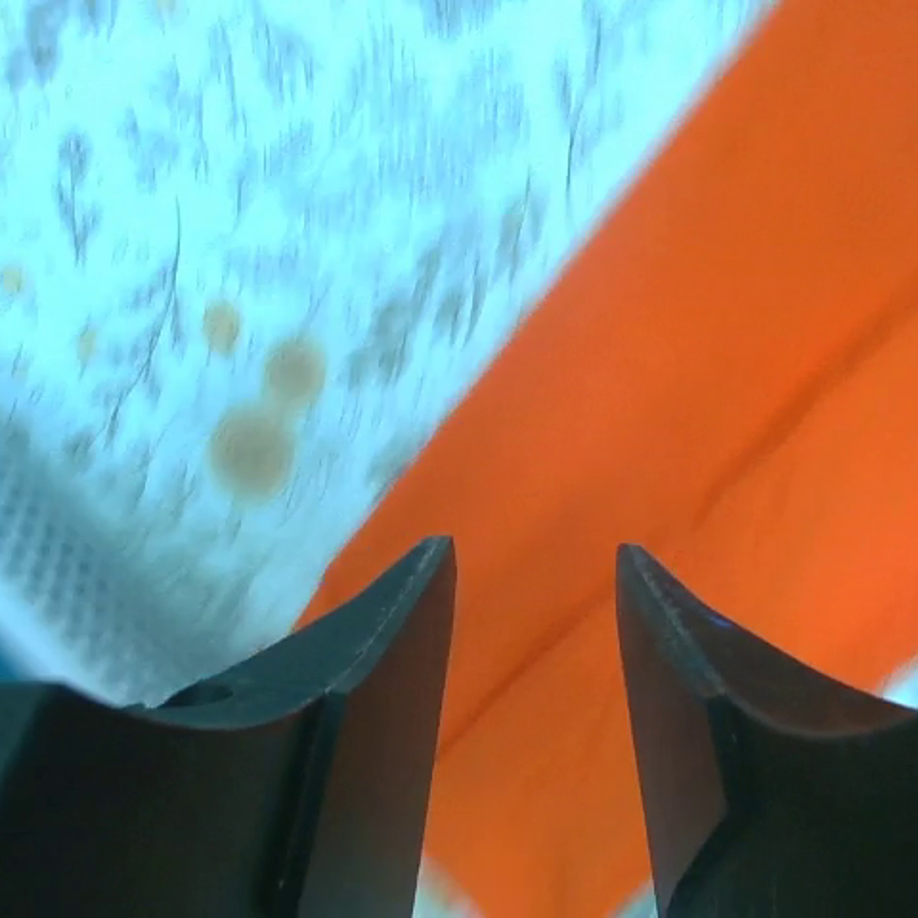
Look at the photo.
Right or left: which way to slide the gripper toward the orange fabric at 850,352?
right
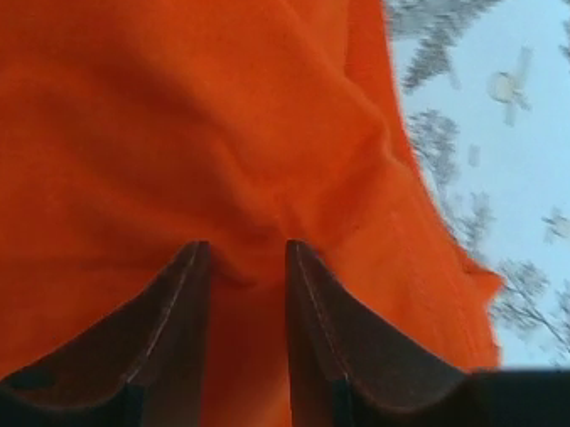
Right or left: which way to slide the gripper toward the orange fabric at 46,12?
left
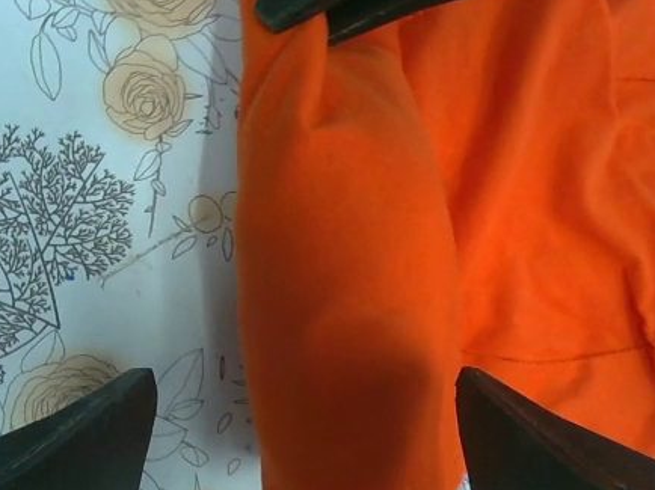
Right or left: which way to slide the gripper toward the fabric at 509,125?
right
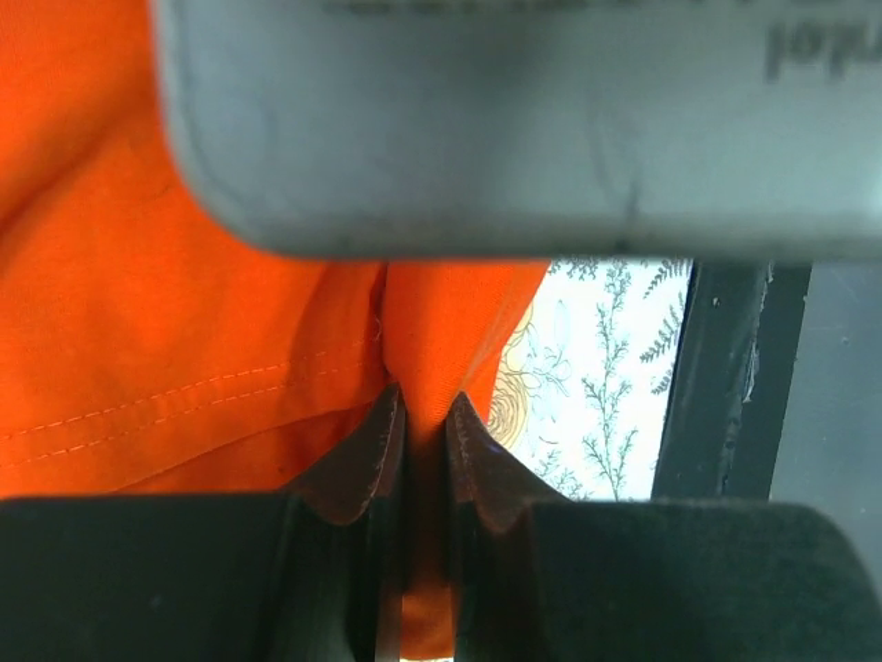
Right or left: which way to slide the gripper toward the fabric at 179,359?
left
